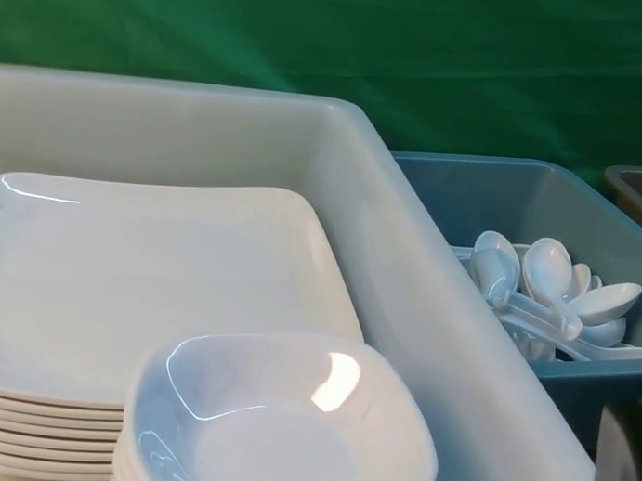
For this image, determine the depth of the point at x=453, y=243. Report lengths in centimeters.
76.0 centimeters
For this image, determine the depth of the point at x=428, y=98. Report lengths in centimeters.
70.1 centimeters
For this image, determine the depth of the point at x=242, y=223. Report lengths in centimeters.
60.1 centimeters
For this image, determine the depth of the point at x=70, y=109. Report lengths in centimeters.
59.0 centimeters
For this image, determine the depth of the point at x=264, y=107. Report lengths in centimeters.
62.0 centimeters
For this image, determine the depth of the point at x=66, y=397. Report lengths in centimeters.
41.3 centimeters
